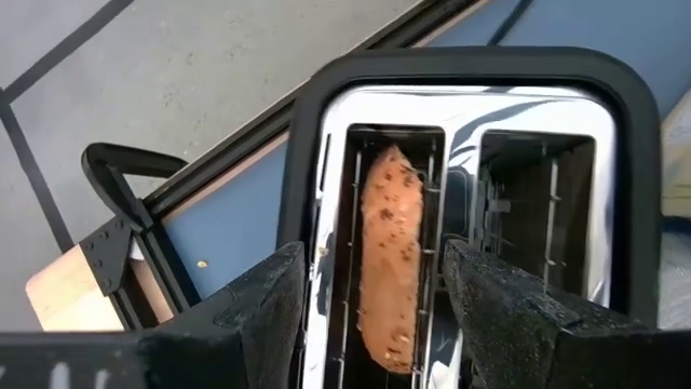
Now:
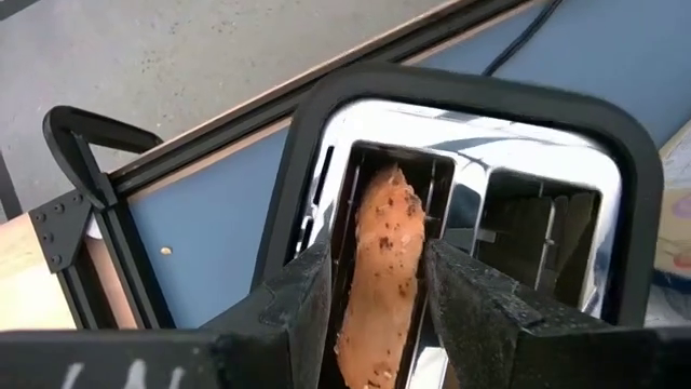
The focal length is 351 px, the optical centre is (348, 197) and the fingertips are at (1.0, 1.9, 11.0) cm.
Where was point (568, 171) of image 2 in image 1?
[560, 123]
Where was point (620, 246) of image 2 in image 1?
[622, 191]
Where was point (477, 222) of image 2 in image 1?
[475, 184]
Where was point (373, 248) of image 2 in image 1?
[376, 221]
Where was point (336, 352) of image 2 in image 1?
[359, 329]
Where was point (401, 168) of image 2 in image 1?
[398, 146]
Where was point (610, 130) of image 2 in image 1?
[597, 77]
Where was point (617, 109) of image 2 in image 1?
[602, 56]
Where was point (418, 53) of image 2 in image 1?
[418, 40]
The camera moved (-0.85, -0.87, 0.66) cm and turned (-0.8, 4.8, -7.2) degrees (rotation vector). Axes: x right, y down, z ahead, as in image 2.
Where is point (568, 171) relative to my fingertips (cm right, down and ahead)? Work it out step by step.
Same point in image 1: (560, 123)
Lens distortion: small
With the camera's turn undone = (560, 123) rotated by (0.8, -4.8, 7.2) degrees = (530, 146)
Shift in x = 530 - 568 = -38 px
Pixels from centre = 530 - 348 = 182 px
Depth = (focal length * move right - pixels from centre * move ahead) / shift = (351 * (-0.85) - 182 * 0.66) / (-38) = (-298.35 - 120.12) / (-38) = -418.47 / (-38) = 11.0 cm
Right of the camera = (x - centre x) * depth / focal length = (568 - 348) * 11.0 / 351 = 6.9 cm
Down from the camera = (y - centre y) * depth / focal length = (171 - 197) * 11.0 / 351 = -0.8 cm
From the fingertips = (right, down, depth) - fingertips = (6.9, -0.8, 11.0) - (1.0, 1.9, 11.0) = (5.9, -2.7, 0.0) cm
Is that point where the fingertips would close? no
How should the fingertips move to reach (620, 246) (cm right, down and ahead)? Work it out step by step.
Same point in image 1: (622, 191)
Lens distortion: small
With the camera's turn undone = (622, 191) rotated by (0.8, -4.8, 7.2) degrees = (576, 217)
Shift in x = 576 - 620 = -44 px
Pixels from centre = 576 - 348 = 228 px
Depth = (focal length * move right - pixels from centre * move ahead) / shift = (351 * (-0.85) - 228 * 0.66) / (-44) = (-298.35 - 150.48) / (-44) = -448.83 / (-44) = 10.2 cm
Right of the camera = (x - centre x) * depth / focal length = (620 - 348) * 10.2 / 351 = 7.9 cm
Down from the camera = (y - centre y) * depth / focal length = (246 - 197) * 10.2 / 351 = 1.4 cm
From the fingertips = (right, down, depth) - fingertips = (7.9, 1.4, 10.2) - (1.0, 1.9, 11.0) = (6.9, -0.5, -0.8) cm
Is that point where the fingertips would close? no
